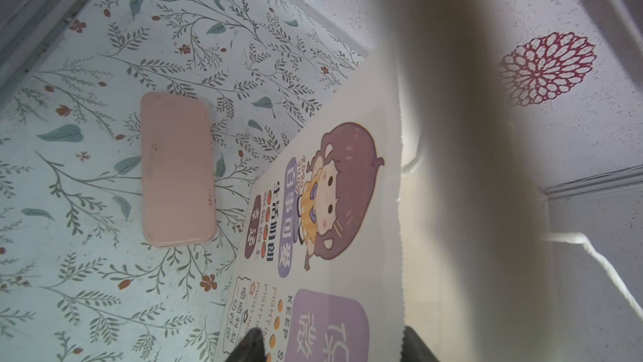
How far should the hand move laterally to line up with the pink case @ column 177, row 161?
17.0 centimetres left
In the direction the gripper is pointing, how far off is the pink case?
roughly 20.8 centimetres
